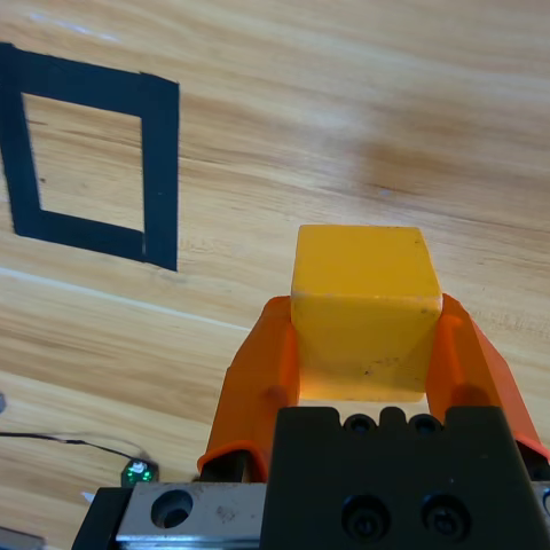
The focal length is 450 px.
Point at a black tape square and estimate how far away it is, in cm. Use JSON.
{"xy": [14, 71], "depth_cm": 21.7}
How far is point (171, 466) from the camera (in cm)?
34.6
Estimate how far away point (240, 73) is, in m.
0.202
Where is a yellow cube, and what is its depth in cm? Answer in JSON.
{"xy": [366, 291], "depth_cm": 12.4}
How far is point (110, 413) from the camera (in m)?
0.327
